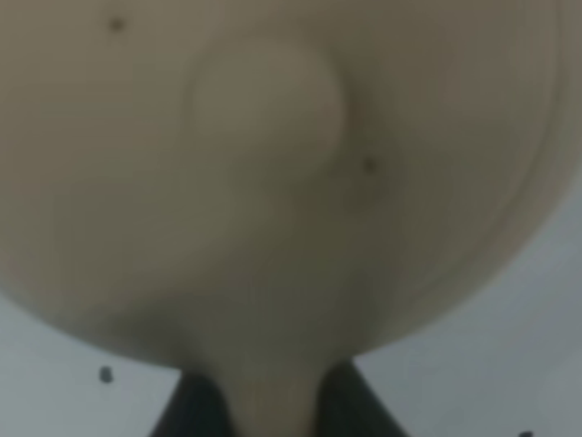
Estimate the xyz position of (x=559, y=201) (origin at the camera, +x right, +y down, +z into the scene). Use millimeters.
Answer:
(52, -4, 174)

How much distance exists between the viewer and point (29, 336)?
0.16 meters

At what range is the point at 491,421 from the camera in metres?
0.20

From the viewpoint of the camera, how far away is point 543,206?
174 millimetres

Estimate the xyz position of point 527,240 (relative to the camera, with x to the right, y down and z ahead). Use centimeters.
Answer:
(4.6, 0.4, 17.7)

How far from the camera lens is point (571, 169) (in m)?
0.17

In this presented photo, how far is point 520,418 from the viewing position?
0.20 meters

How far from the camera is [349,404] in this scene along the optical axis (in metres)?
0.10

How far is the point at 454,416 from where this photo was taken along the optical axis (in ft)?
0.63

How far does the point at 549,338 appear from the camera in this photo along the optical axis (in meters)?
0.19

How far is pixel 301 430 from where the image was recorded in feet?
0.36

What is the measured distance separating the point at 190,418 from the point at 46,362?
0.08 m

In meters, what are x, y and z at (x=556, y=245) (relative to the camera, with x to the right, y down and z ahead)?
(0.053, 0.005, 0.179)

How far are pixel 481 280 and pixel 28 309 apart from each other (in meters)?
0.09

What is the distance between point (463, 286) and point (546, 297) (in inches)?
0.77

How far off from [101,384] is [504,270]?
0.08 metres
